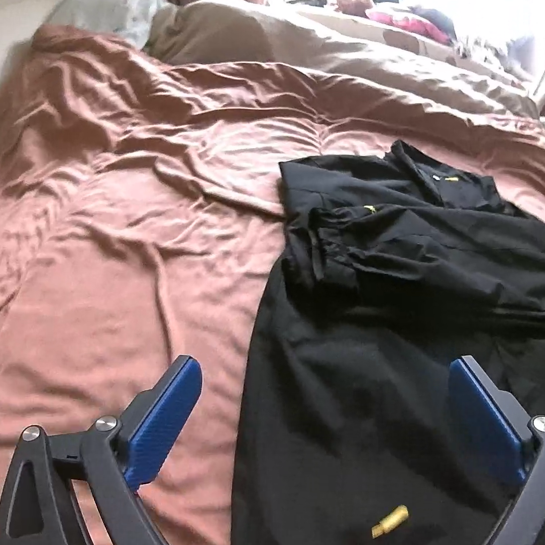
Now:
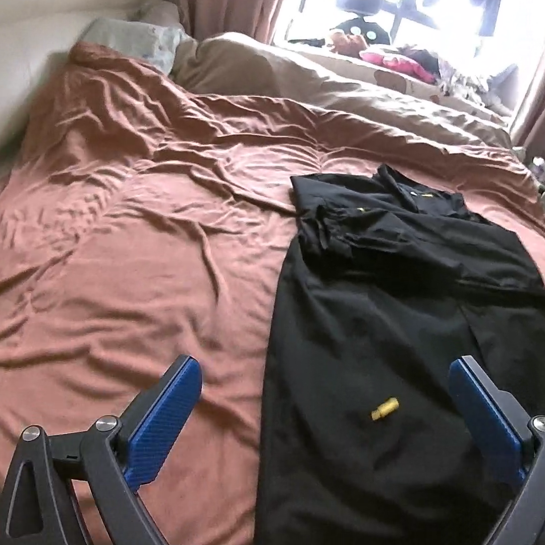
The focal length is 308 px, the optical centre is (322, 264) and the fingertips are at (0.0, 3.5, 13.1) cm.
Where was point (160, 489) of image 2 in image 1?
out of view
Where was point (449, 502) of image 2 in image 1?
out of view
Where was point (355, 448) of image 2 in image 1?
out of view
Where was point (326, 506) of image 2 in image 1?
out of view
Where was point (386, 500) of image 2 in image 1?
out of view
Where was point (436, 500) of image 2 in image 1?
out of view
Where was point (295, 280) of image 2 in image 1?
[273, 337]
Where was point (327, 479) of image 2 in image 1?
out of view
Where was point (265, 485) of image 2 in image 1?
out of view
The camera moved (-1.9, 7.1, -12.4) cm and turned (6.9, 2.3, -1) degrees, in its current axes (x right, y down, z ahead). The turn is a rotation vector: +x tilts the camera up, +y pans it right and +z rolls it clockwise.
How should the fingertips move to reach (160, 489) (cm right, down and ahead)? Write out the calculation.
In image 1: out of view, so can't triangulate
Depth ≈ 16.9 cm
Right of the camera ≈ -12.7 cm
Down from the camera ≈ 17.8 cm
From the fingertips = (right, down, depth) - fingertips = (-12.7, 17.8, 16.9) - (0.0, 3.5, 13.1) = (-12.7, 14.3, 3.8) cm
If I closed now, would that point be between the fingertips? no
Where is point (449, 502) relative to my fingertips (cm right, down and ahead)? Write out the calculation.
In image 1: out of view, so can't triangulate
Depth ≈ 19.4 cm
Right of the camera ≈ 11.3 cm
Down from the camera ≈ 21.0 cm
From the fingertips = (right, down, depth) - fingertips = (11.3, 21.0, 19.4) - (0.0, 3.5, 13.1) = (11.3, 17.5, 6.3) cm
If I closed now, would that point be between the fingertips? no
